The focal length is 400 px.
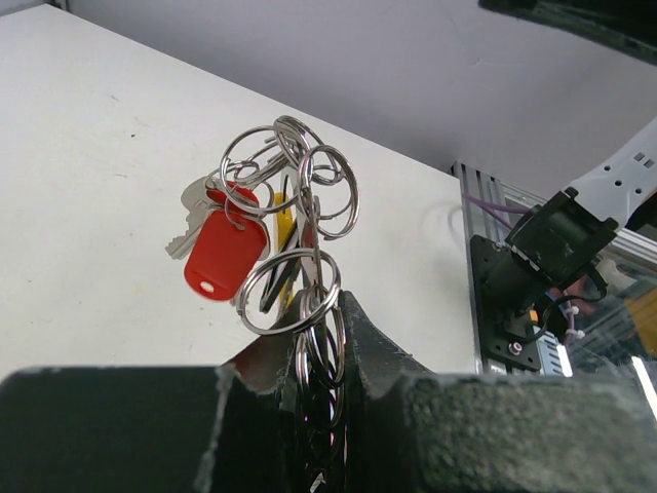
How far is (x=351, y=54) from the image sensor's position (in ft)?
2.069

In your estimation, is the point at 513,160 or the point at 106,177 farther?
the point at 513,160

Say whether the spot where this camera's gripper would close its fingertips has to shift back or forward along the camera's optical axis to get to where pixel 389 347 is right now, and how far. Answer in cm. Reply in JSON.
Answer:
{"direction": "back", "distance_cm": 5.7}

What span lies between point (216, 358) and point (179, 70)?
476mm

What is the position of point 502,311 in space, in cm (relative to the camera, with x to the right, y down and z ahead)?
(20.4, 7.2, 47.1)

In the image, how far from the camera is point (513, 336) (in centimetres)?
44.8

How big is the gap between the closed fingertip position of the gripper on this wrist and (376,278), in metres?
0.304

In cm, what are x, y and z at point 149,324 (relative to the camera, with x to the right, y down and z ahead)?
(-14.5, 5.9, 32.4)

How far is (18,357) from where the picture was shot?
0.906 feet

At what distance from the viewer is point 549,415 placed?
0.032 meters

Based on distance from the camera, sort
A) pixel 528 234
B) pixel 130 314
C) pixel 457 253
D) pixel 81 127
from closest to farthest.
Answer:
pixel 130 314 < pixel 528 234 < pixel 81 127 < pixel 457 253

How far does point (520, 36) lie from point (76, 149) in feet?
1.968

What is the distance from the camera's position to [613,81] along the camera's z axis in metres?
0.589

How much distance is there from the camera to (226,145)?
51.8 cm

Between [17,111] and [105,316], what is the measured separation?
0.286 meters

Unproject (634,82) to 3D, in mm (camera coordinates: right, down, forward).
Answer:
(449, -246, 584)

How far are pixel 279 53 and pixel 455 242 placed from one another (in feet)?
1.347

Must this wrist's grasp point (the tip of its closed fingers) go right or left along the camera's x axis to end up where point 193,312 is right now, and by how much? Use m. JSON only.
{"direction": "left", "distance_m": 0.116}

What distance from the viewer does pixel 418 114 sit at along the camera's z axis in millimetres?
674

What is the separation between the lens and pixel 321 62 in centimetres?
64.5

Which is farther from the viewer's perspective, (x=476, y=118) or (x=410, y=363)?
(x=476, y=118)

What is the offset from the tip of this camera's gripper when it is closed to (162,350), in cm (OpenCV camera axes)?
(-13.0, 6.1, 16.4)

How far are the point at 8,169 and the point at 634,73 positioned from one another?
2.602ft

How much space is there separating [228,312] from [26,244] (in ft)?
0.580

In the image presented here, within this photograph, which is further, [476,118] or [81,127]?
[476,118]

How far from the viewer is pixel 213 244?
0.476 ft

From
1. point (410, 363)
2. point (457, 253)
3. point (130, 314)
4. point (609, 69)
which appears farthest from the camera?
point (609, 69)
